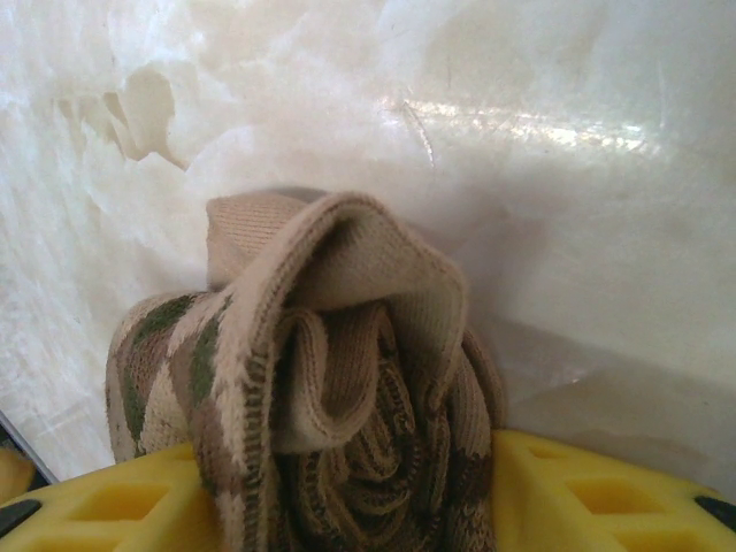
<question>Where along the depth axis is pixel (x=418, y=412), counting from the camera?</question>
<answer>Approx. 9.0 cm.</answer>
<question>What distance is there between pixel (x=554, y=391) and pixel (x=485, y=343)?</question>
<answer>Approx. 1.5 cm.</answer>
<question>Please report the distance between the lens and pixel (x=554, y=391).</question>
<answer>Approx. 8.1 cm.</answer>
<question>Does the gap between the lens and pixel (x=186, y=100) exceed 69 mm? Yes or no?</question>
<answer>Yes.</answer>
